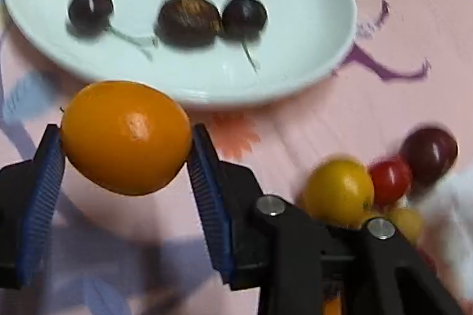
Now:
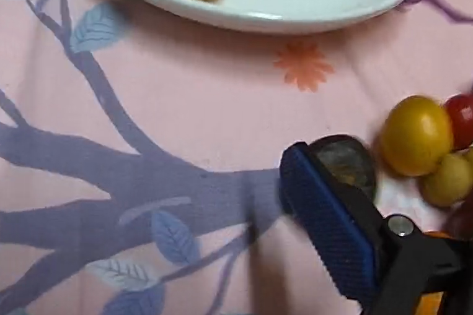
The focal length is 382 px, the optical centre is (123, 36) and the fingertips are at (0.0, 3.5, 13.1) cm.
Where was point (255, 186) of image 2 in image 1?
[179, 252]
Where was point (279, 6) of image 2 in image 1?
[207, 81]
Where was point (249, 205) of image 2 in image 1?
[174, 270]
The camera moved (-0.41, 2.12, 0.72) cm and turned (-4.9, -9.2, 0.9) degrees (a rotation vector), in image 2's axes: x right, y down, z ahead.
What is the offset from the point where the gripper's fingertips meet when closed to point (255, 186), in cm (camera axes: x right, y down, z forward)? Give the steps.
Match in image 1: (179, 252)
Lens distortion: too large to triangulate
Depth ≈ 14.6 cm
Right of the camera ≈ 5.6 cm
Down from the camera ≈ 6.4 cm
From the fingertips = (right, down, depth) − fingertips = (5.6, 6.4, 14.6) − (0.0, 3.5, 13.1) = (5.6, 2.9, 1.5) cm
Between the fingers? no
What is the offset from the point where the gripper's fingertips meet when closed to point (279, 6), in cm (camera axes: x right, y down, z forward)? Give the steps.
Match in image 1: (207, 81)
Lens distortion: too large to triangulate
Depth ≈ 20.6 cm
Right of the camera ≈ 8.9 cm
Down from the camera ≈ -1.7 cm
From the fingertips = (right, down, depth) − fingertips = (8.9, -1.7, 20.6) − (0.0, 3.5, 13.1) = (8.9, -5.2, 7.5) cm
Between the fingers? no
